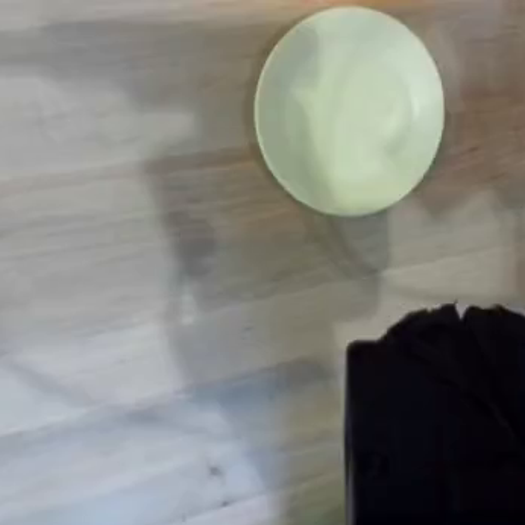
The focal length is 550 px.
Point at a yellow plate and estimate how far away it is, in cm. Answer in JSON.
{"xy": [349, 85], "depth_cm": 31.8}
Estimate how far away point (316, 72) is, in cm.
31.0
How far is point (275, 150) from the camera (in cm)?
31.5
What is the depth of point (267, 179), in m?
0.323
